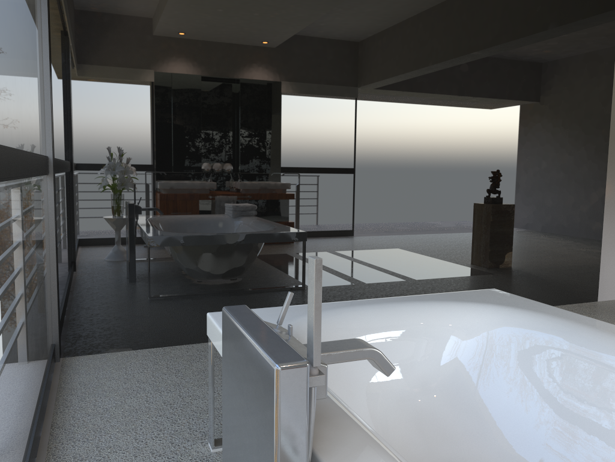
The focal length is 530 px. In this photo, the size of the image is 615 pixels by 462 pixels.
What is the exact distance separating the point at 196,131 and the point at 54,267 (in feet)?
3.44

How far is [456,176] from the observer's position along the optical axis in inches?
147

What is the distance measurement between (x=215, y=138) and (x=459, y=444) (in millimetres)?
2044

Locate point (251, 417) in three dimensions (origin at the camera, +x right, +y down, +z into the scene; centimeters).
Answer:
(-10, 36, 100)

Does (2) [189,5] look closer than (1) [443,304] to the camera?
No

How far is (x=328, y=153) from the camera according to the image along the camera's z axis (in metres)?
3.35

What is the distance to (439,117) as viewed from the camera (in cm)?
362

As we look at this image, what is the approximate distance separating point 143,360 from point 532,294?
289 cm

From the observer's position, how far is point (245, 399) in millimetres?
1042

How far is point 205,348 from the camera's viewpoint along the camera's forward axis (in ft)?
10.1

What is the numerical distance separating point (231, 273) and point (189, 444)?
4.29ft

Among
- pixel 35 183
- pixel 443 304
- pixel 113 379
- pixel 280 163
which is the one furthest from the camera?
pixel 35 183

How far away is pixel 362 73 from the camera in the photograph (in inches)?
133

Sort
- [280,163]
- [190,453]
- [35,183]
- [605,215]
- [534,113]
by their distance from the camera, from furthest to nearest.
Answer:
[605,215]
[534,113]
[35,183]
[280,163]
[190,453]

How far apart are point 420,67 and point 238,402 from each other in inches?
116

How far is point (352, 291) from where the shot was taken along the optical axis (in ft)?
11.5

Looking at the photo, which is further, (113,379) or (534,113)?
(534,113)

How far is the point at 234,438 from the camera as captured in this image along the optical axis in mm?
1138

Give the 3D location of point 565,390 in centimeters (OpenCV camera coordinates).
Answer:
(87, 55, 179)

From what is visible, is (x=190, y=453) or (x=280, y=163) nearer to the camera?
(x=190, y=453)

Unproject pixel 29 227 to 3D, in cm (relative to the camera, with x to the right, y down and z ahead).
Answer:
(-171, 1, 328)

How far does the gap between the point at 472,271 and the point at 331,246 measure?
3.78 feet

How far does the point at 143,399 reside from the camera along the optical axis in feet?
7.82
